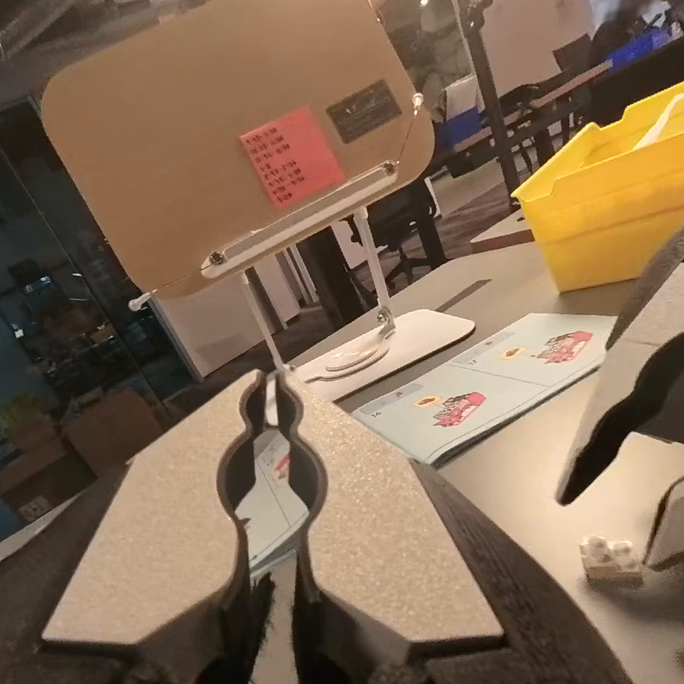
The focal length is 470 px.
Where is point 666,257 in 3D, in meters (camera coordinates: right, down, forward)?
(0.124, -0.029, 0.214)

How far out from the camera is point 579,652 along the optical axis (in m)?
0.062

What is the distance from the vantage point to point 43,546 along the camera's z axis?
66 mm

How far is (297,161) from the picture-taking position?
1.628ft

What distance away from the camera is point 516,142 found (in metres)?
2.499

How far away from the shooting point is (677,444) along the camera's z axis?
238mm

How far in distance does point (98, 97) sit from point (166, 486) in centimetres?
48.7

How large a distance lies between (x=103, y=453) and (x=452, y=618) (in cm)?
290.5

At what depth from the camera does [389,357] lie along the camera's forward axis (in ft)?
1.651

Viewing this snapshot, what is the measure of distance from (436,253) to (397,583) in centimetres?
268.9

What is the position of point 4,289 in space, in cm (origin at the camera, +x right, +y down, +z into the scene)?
(-326.0, -47.8, 425.9)

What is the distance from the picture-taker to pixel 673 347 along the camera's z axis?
194 millimetres

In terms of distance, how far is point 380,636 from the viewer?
2.38 inches

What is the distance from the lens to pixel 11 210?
3.942 metres

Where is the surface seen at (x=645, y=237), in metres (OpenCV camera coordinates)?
(0.229, -0.072, 0.425)
